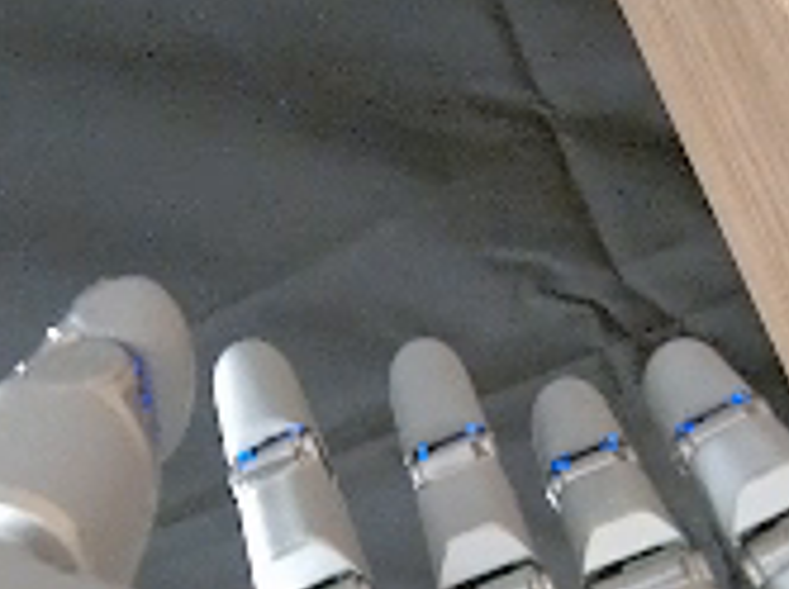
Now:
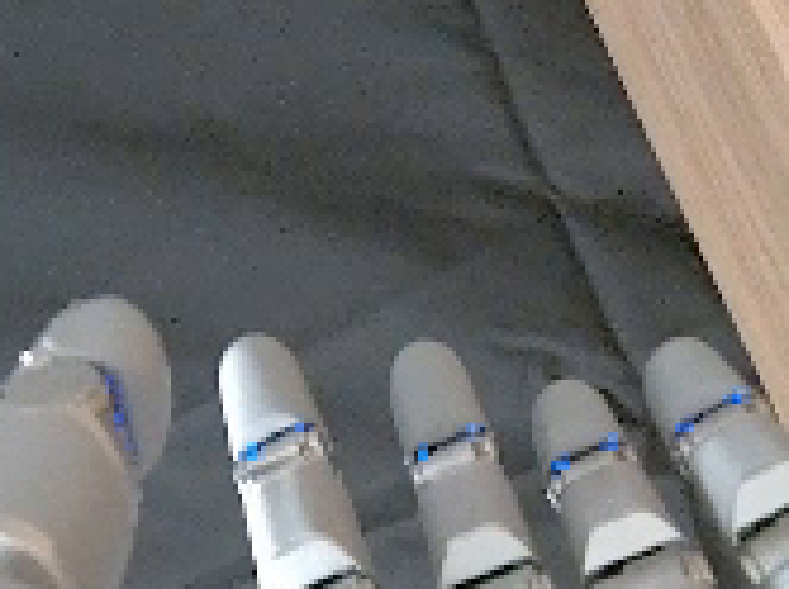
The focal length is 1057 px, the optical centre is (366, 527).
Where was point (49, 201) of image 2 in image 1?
[52, 124]
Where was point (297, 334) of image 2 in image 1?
[297, 264]
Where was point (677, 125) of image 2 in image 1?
[666, 34]
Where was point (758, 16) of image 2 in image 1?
out of view
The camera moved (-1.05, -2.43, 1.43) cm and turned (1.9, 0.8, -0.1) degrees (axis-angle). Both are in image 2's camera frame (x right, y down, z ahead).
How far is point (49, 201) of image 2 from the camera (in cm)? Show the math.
Same point in image 1: (52, 124)
Lens distortion: small, but non-square pixels can throw off triangulation
Estimated depth ≈ 61.1 cm
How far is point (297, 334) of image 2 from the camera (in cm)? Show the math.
Same point in image 1: (297, 264)
Lens distortion: small, but non-square pixels can throw off triangulation
Estimated depth ≈ 56.2 cm
